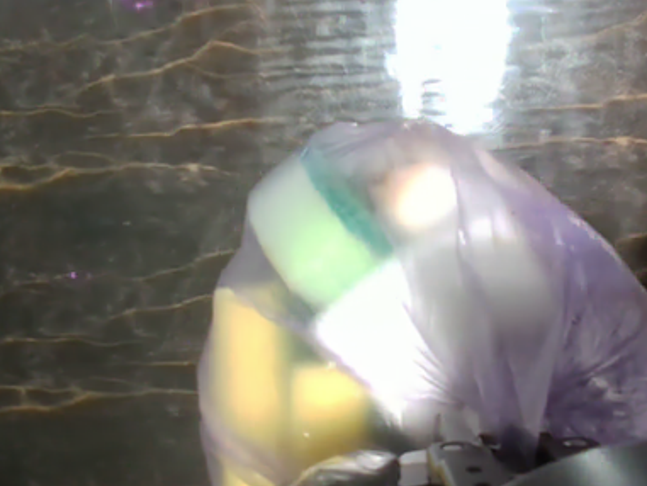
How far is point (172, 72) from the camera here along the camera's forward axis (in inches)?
18.81

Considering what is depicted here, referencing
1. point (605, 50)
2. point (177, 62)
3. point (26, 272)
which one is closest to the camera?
point (605, 50)

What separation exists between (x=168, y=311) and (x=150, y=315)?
0.51 inches

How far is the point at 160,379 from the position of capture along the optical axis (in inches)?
19.96

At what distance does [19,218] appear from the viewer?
50.6 cm

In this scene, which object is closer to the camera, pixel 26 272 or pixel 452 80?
pixel 452 80

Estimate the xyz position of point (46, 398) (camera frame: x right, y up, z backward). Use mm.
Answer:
(-184, -104, -520)

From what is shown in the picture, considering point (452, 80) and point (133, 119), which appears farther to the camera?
point (133, 119)

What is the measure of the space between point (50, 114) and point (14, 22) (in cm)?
5.9

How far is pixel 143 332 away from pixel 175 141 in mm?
125

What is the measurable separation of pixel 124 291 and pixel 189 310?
0.144 feet

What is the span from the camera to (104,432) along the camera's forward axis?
51.8 centimetres

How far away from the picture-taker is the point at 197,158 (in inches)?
19.00

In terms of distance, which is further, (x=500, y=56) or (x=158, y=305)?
(x=158, y=305)

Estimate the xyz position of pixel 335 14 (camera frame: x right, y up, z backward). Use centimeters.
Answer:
(0.7, 13.5, -45.9)

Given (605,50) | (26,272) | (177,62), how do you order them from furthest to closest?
(26,272)
(177,62)
(605,50)

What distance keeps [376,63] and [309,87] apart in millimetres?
42

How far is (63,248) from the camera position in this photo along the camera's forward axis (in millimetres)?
504

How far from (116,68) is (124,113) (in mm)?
27

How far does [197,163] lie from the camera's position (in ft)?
1.58

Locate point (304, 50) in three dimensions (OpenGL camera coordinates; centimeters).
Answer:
(-1.1, 11.6, -46.4)

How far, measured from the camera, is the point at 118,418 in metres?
0.52

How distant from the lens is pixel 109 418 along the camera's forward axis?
516mm
